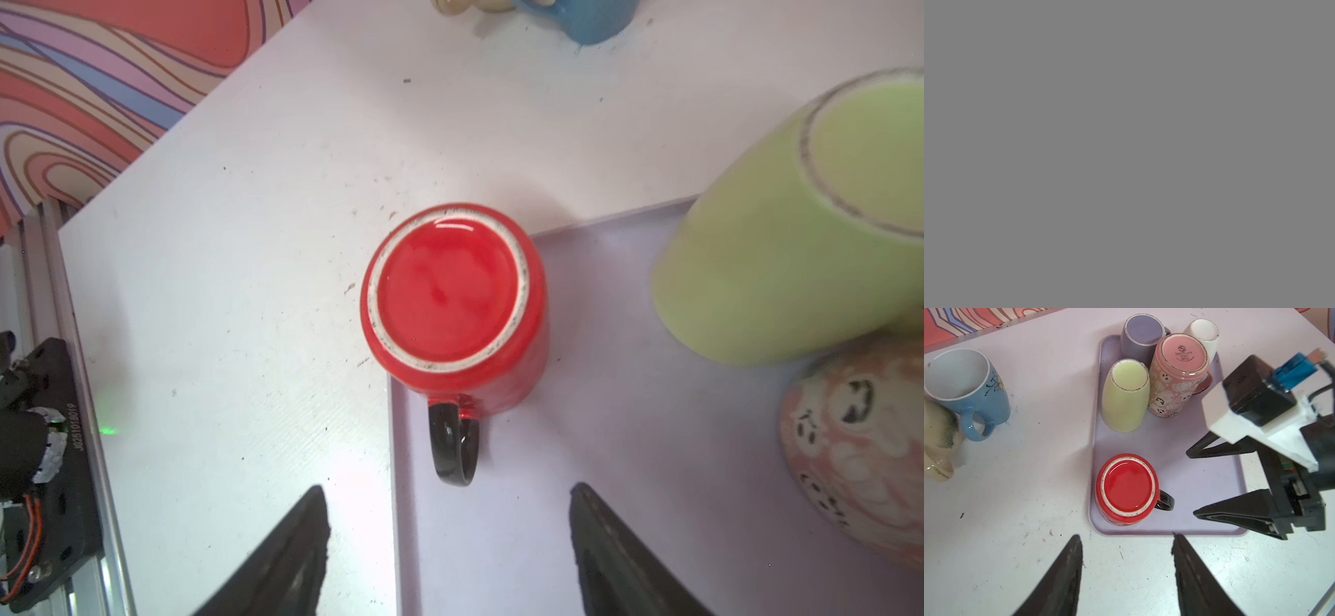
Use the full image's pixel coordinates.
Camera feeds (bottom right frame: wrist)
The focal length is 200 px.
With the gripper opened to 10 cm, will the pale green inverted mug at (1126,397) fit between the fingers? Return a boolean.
true
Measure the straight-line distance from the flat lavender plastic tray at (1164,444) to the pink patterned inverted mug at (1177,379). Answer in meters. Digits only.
0.121
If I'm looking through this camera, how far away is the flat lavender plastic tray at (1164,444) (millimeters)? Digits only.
373
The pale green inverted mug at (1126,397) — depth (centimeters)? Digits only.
29.1
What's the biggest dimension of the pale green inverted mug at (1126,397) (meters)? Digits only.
0.119
